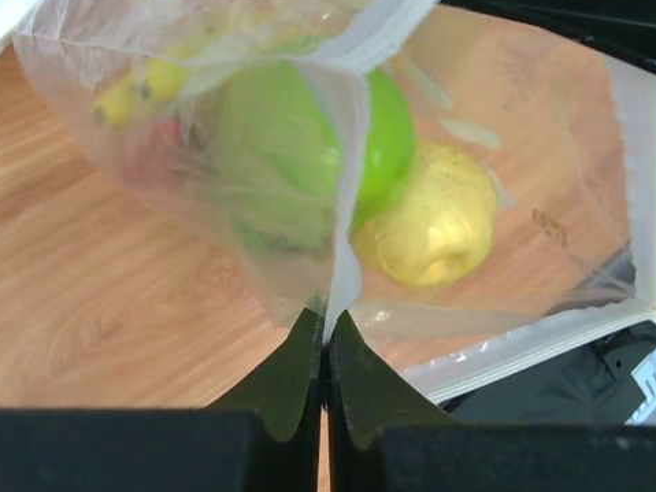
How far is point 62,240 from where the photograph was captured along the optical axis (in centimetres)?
31.0

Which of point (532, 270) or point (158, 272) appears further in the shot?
point (532, 270)

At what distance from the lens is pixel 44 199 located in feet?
1.01

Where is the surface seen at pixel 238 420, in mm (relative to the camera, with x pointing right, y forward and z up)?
(-6, 33, -11)

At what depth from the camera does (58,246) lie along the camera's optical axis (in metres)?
0.31

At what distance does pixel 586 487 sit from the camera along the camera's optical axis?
0.100ft

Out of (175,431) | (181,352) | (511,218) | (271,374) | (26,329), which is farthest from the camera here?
(511,218)

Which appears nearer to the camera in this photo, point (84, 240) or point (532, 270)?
point (84, 240)

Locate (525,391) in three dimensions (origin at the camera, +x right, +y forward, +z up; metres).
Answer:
(0.155, 0.420, -0.114)

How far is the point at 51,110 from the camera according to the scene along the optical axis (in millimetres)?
307

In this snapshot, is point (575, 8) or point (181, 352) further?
point (181, 352)

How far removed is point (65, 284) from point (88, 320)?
0.03m

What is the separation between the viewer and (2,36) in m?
0.23

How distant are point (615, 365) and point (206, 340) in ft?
1.12

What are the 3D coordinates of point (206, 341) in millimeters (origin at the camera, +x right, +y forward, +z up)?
(-77, 337, -60)

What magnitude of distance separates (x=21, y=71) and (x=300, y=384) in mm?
307

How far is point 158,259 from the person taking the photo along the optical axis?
0.33 meters

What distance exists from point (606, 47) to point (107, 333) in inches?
11.55

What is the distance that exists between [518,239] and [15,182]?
35.4cm

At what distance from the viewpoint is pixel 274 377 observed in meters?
0.09

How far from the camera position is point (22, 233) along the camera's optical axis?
303 millimetres

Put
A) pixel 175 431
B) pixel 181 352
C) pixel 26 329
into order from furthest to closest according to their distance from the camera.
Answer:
pixel 181 352
pixel 26 329
pixel 175 431

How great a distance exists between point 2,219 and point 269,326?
0.554 feet
